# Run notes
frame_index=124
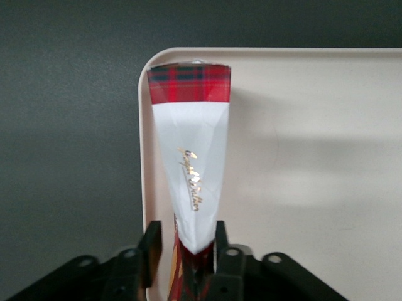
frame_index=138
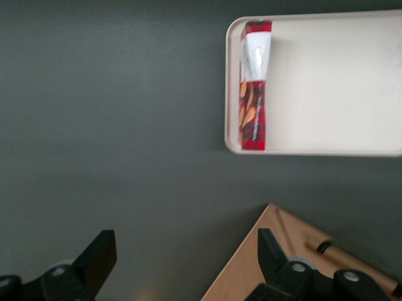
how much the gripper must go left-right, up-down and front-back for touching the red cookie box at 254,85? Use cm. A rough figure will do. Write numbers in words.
ten centimetres right / twelve centimetres up / twenty-six centimetres forward

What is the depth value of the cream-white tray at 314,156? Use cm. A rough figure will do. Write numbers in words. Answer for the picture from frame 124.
twenty-two centimetres

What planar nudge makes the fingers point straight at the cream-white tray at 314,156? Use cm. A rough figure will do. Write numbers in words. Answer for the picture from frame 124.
eleven centimetres right / four centimetres up

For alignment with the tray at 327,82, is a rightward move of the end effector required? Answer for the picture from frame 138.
yes

